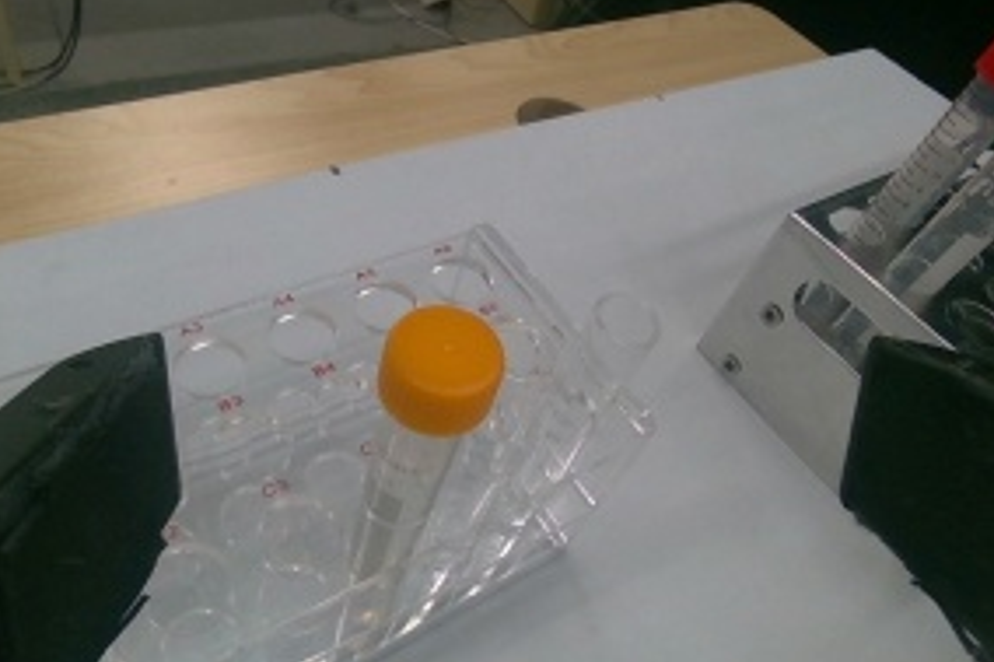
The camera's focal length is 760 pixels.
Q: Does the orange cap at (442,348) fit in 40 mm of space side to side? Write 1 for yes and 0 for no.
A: 1
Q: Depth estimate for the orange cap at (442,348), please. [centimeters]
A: 12.7 cm.
